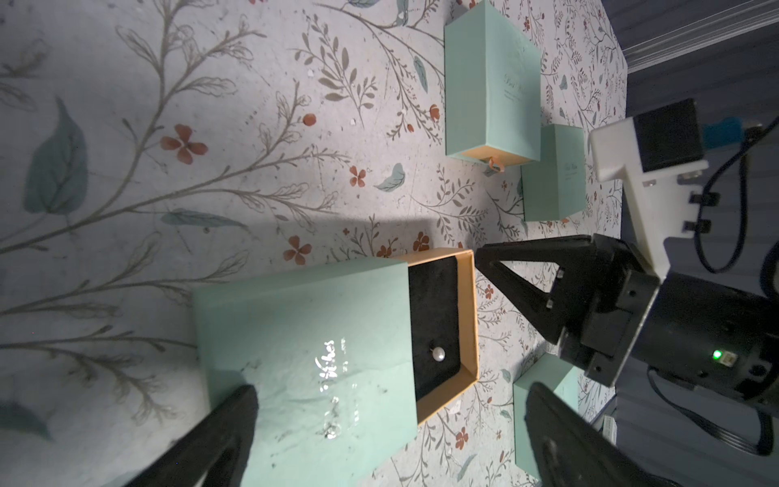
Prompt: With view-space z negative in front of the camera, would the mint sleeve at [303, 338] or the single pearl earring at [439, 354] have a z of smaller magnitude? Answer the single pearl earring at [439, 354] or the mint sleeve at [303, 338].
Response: the mint sleeve

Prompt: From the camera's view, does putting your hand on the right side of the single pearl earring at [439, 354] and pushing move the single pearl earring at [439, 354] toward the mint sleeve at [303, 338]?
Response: yes

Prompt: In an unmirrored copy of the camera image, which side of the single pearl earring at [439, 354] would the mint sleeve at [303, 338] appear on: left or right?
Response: left

